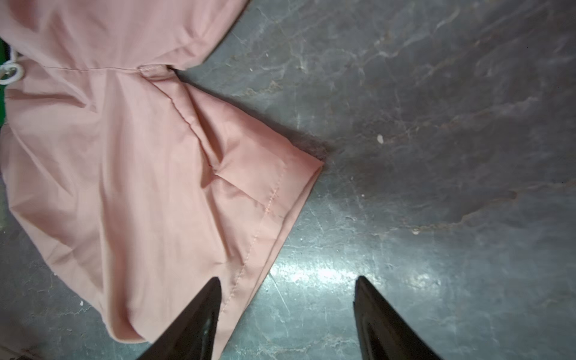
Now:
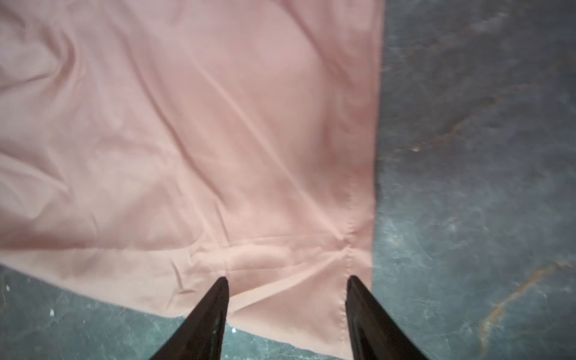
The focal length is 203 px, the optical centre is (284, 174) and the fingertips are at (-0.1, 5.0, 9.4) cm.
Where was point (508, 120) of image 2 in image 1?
[532, 221]
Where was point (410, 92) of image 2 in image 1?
[414, 170]
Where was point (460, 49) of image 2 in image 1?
[476, 132]
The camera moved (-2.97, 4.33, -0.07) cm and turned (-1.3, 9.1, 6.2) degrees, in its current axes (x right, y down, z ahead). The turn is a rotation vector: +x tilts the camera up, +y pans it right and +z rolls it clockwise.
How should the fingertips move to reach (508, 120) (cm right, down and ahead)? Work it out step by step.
Same point in image 1: (532, 221)
Lens distortion: small, but non-square pixels can throw off triangulation
Depth by eye ≈ 14.2 cm
Right of the camera ≈ 15.7 cm
Down from the camera ≈ -3.6 cm
From the fingertips = (right, down, depth) - fingertips = (15.7, -3.6, 14.2) - (-0.1, 5.0, 9.4) = (15.8, -8.6, 4.8) cm
Would closing now pinch that exact spot? no
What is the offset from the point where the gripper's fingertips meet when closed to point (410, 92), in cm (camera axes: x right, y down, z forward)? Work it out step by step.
Same point in image 1: (414, 170)
Lens distortion: small, but non-square pixels can throw off triangulation
Depth by eye ≈ 15.2 cm
Right of the camera ≈ 9.5 cm
Down from the camera ≈ -5.8 cm
From the fingertips = (right, down, depth) - fingertips = (9.5, -5.8, 15.2) - (-0.1, 5.0, 9.4) = (9.6, -10.8, 5.8) cm
Would closing now pinch that exact spot? no
